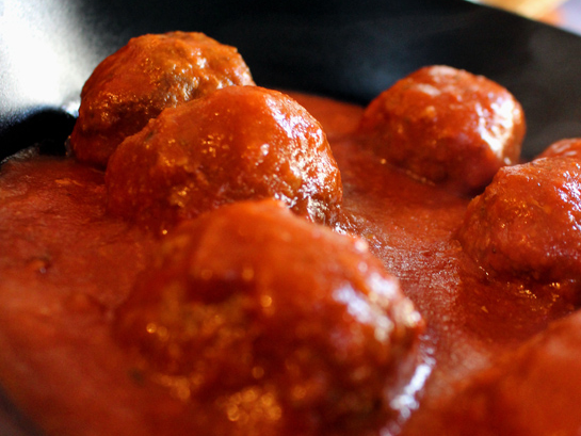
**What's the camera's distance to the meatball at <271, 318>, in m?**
It's roughly 0.178 meters from the lens.

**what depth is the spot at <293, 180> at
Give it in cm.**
Approximately 20.8 centimeters.

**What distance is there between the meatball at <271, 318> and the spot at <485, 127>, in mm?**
About 86 millimeters, straight-line.

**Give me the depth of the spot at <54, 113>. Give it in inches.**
The spot at <54, 113> sits about 9.3 inches away.

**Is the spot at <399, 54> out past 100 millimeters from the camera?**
yes

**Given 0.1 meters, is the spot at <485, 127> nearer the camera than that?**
no

